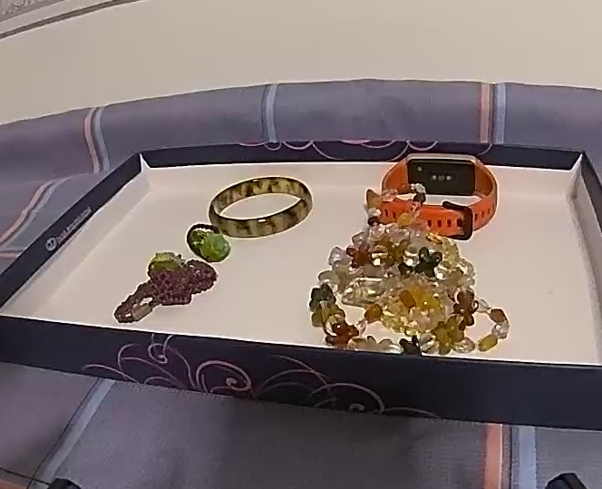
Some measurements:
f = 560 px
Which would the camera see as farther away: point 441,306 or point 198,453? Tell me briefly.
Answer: Point 441,306, by depth.
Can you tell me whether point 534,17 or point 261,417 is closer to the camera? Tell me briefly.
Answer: Point 261,417 is nearer.
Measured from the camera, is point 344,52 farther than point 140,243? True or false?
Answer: True
